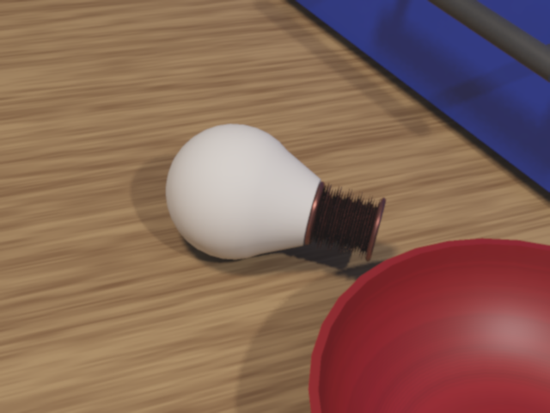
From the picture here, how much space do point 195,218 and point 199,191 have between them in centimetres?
1.0

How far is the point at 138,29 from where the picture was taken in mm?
504

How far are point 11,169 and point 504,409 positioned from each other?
0.719 ft

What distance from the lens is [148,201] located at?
0.40 meters

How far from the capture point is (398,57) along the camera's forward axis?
1.576 feet

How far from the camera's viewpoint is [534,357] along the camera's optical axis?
35.1 cm

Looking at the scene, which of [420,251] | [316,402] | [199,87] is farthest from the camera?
[199,87]

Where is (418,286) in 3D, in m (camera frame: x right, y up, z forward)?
(0.050, -0.028, 0.342)

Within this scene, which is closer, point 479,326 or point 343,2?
point 479,326

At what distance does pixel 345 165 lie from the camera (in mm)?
439

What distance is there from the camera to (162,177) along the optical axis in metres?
0.41

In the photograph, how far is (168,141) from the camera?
435mm

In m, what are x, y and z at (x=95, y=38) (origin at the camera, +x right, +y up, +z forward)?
(-0.091, 0.085, 0.492)

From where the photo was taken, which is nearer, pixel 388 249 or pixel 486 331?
pixel 486 331

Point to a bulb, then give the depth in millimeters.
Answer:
(259, 199), 350 millimeters

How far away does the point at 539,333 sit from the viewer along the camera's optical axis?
35.3 cm

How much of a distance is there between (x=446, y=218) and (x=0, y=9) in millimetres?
254

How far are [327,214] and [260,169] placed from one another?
1.21 inches
